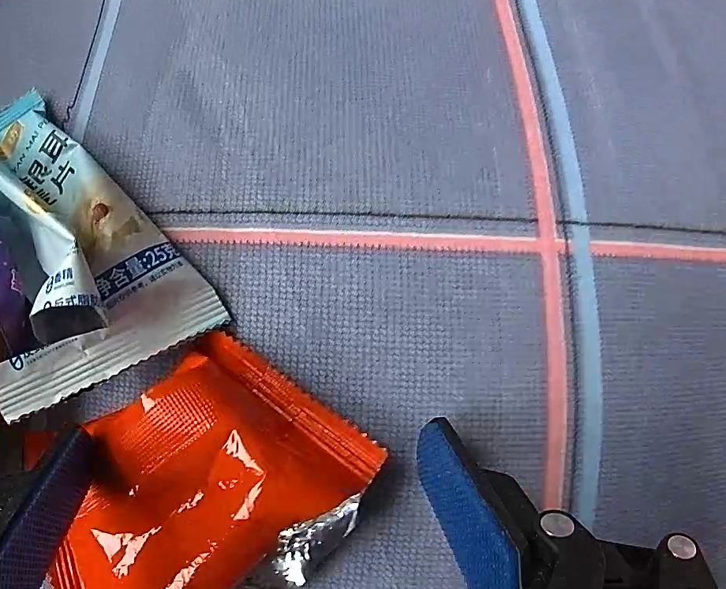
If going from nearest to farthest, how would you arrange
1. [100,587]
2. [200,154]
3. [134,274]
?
[100,587] < [134,274] < [200,154]

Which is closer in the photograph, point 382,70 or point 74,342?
point 74,342

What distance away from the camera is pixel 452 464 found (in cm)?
10.3

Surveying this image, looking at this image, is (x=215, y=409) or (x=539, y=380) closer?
(x=215, y=409)

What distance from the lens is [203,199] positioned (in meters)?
0.147

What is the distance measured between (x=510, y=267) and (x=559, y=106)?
0.208 ft

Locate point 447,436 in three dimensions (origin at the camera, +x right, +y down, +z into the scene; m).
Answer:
(0.021, 0.033, 0.111)

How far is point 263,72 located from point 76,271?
97 millimetres

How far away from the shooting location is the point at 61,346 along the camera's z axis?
0.107 metres

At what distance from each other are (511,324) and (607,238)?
0.045 m

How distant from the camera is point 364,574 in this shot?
0.122 m

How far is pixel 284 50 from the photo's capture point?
0.516 feet

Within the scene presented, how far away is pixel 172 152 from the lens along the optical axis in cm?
15.0

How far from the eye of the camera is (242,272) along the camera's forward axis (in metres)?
0.142

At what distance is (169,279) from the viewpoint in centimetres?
12.9

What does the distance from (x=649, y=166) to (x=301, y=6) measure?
0.140 m

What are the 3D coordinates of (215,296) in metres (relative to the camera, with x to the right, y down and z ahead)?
(-0.043, 0.000, 0.136)

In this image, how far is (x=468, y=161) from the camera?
5.84 inches

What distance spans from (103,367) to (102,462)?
0.025 meters

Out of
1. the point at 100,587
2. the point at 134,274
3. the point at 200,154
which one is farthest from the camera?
the point at 200,154

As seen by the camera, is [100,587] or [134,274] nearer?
[100,587]

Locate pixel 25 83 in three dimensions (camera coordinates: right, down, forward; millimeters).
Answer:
(-141, -95, 159)

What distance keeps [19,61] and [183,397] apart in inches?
7.21
